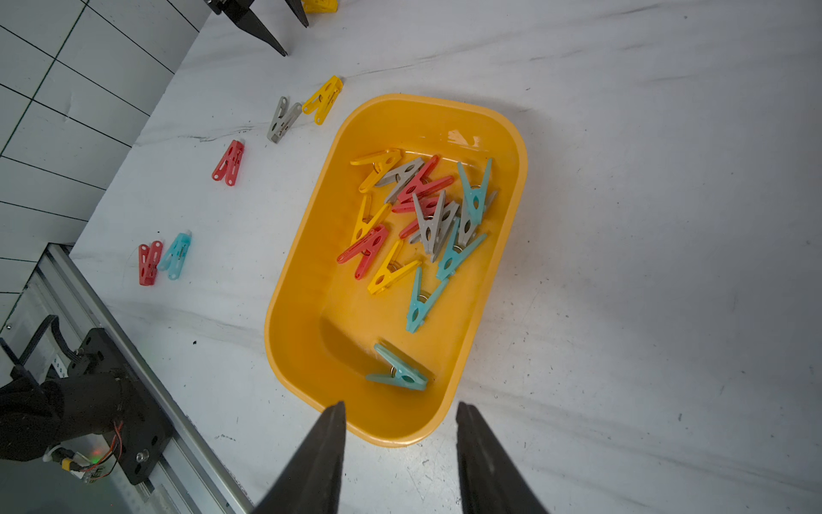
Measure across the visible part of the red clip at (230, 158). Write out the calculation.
True span: about 4.7 cm
Edge pixels: (224, 176), (238, 141)
Apparent span = sqrt((238 - 224)^2 + (176 - 141)^2) = 38 px
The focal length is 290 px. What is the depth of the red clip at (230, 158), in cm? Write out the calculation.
Depth = focal length * true span / apparent span = 290 * 4.7 / 38 = 35.9 cm
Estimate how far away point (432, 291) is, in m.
0.270
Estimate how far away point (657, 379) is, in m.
0.210
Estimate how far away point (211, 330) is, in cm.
34.4
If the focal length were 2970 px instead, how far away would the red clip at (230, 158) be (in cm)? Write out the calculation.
Depth = focal length * true span / apparent span = 2970 * 4.7 / 38 = 367.3 cm
